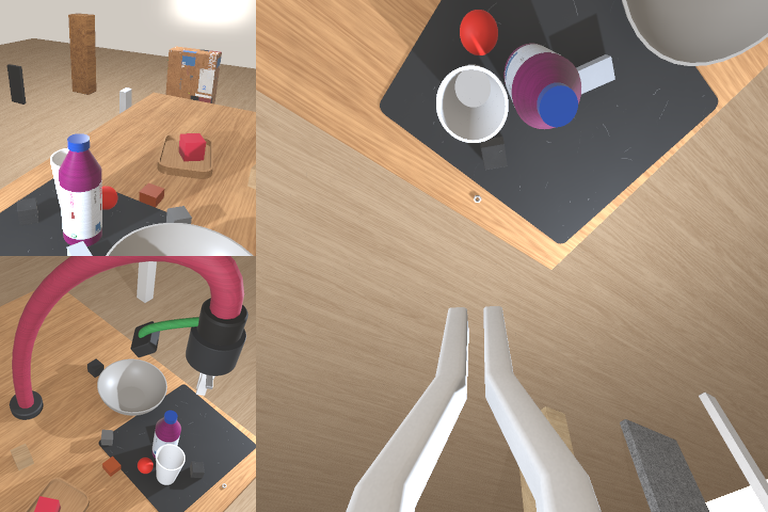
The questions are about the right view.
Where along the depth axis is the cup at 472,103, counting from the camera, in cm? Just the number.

39.9

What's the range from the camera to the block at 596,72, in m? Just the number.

0.379

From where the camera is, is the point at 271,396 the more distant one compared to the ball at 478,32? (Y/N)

Y.

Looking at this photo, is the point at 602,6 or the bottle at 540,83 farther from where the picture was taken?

point at 602,6

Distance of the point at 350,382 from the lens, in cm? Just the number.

199.5

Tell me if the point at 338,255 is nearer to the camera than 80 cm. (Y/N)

N.

